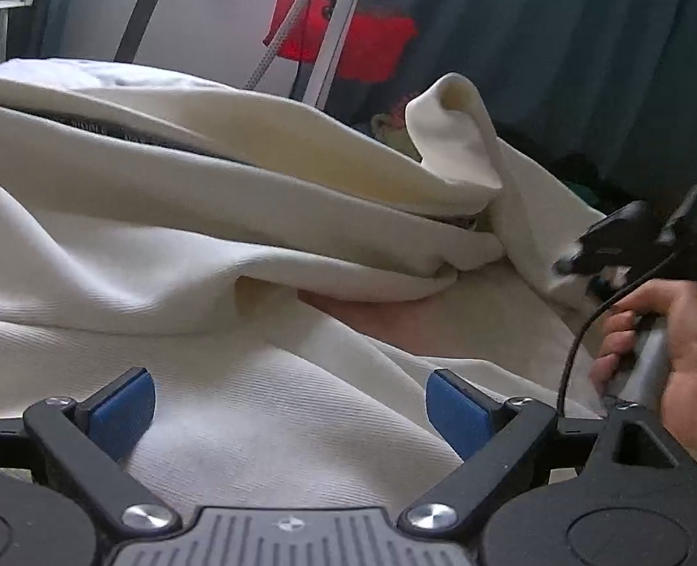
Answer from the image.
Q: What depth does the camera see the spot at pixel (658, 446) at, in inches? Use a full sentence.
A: From where the picture was taken, the spot at pixel (658, 446) is about 3.1 in away.
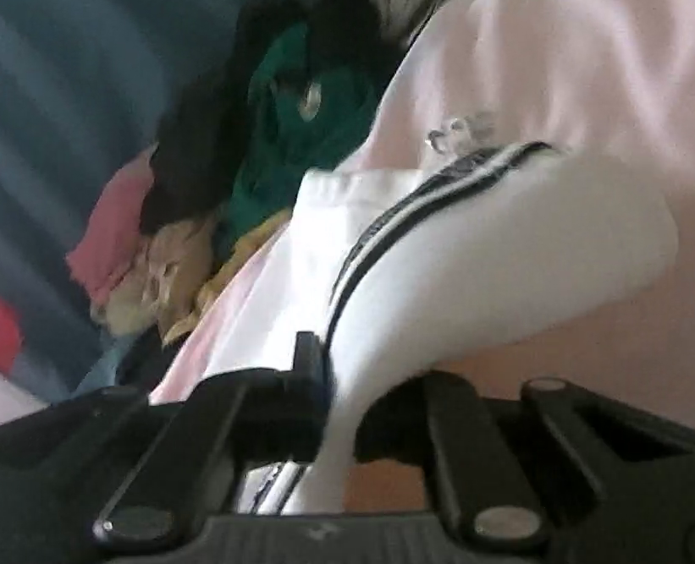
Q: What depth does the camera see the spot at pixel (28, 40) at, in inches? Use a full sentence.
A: From where the picture was taken, the spot at pixel (28, 40) is about 44.8 in away.
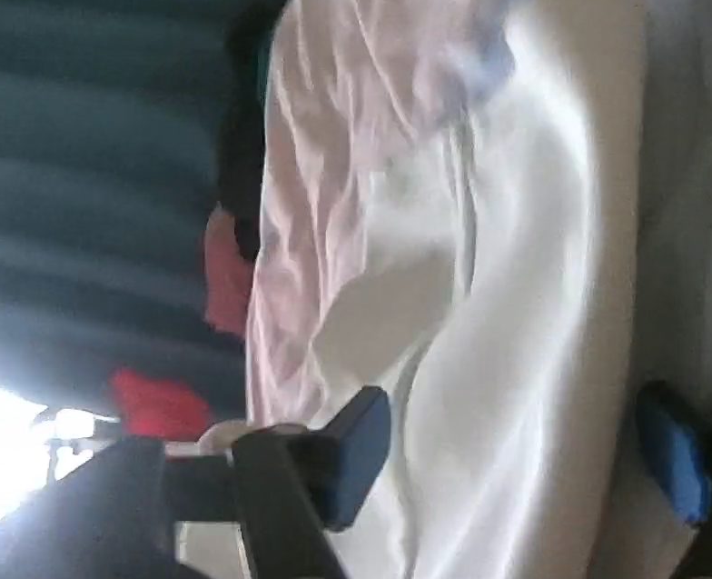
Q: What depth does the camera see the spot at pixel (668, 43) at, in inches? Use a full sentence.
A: From where the picture was taken, the spot at pixel (668, 43) is about 5.8 in away.
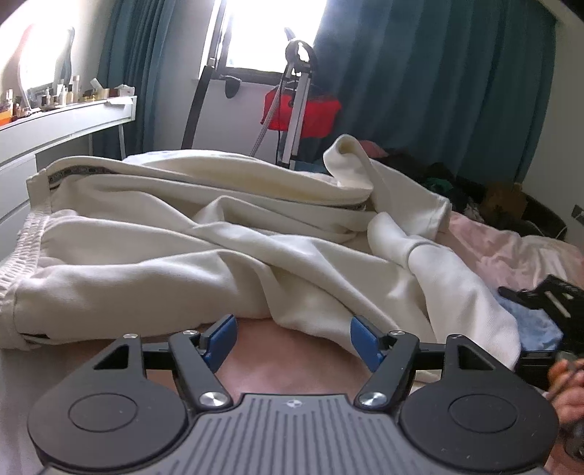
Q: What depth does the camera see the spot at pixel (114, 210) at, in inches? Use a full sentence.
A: From where the picture was taken, the spot at pixel (114, 210) is about 11.5 in away.
